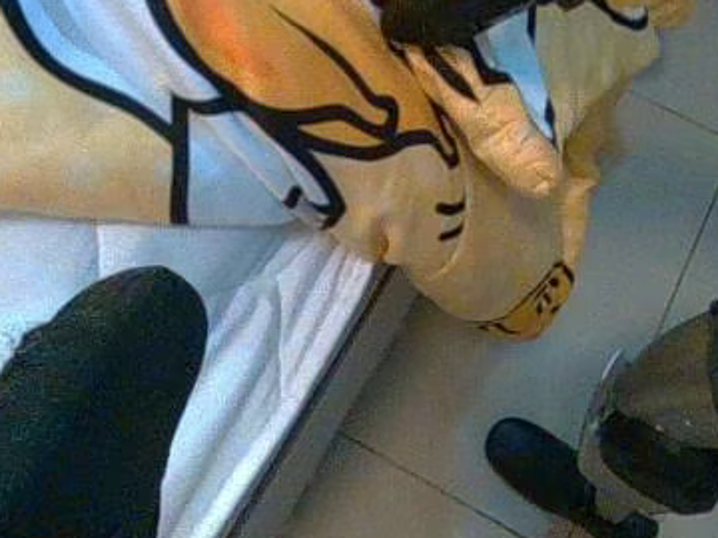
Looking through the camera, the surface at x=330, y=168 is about 29.5 cm away.
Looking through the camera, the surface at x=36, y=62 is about 23.7 cm away.
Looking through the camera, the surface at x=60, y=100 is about 24.2 cm away.
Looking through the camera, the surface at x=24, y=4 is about 23.5 cm away.
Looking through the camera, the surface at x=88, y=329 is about 8.2 cm away.
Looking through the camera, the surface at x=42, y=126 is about 24.1 cm away.
